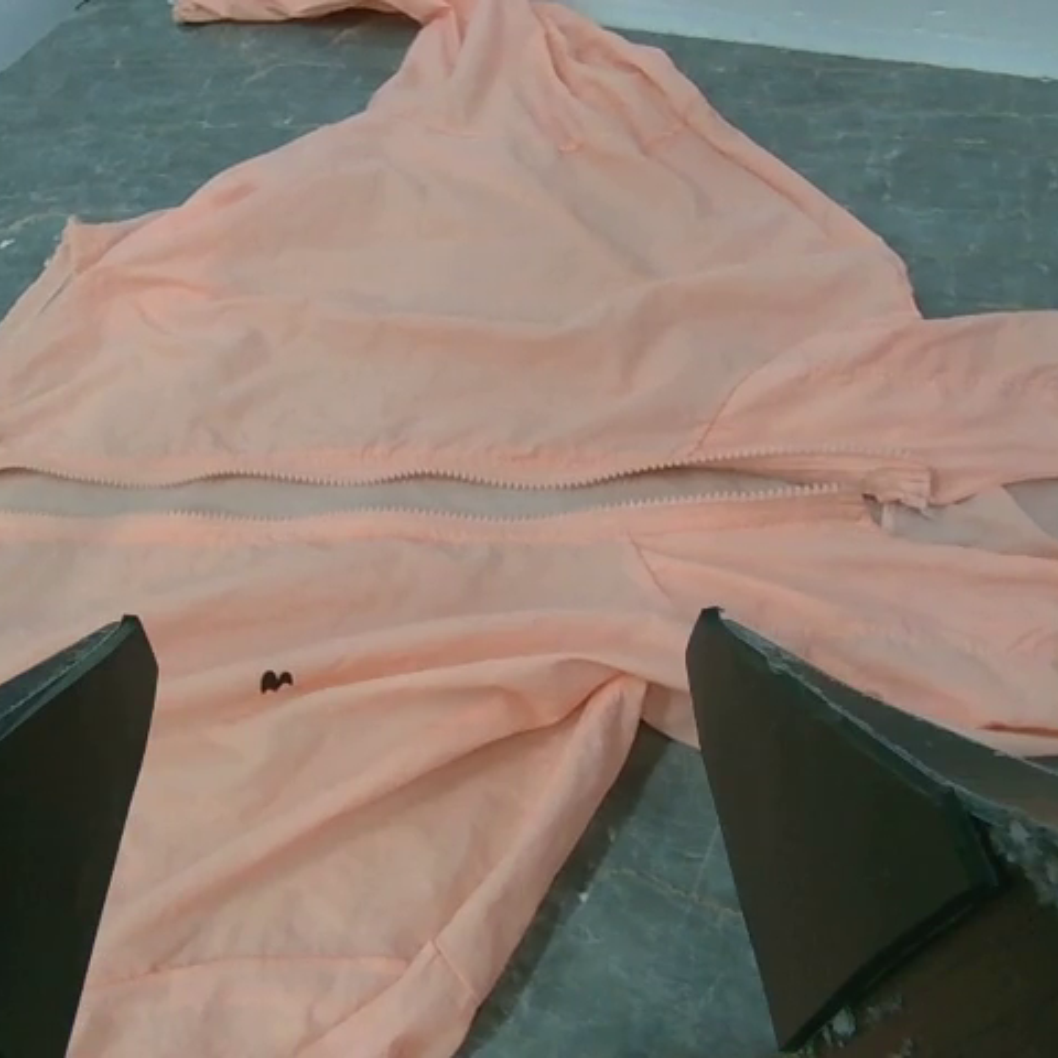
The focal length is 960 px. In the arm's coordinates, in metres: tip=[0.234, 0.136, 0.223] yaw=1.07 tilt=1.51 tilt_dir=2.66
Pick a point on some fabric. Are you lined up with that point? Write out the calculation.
Fabric: at (508, 391)
Where the gripper would land, going straight down: (552, 942)
Error right in the image ≈ -0.003 m
Error up in the image ≈ 0.245 m
Image right, in the arm's axes = (cos(yaw), sin(yaw)) = (cos(1.07), sin(1.07)) = (0.480, 0.877)
Image up, in the arm's axes = (-sin(yaw), cos(yaw)) = (-0.877, 0.480)
Move = error right × image right + error up × image up = -0.003 × (0.480, 0.877) + 0.245 × (-0.877, 0.480) = (-0.216, 0.115) m
New position = tip + move = (0.234, 0.136) + (-0.216, 0.115) = (0.018, 0.251) m
Distance to move = √((-0.216)² + 0.115²) = 0.245 m
Lined up (within 0.02 m)? 0.245 ≥ 0.02, so no
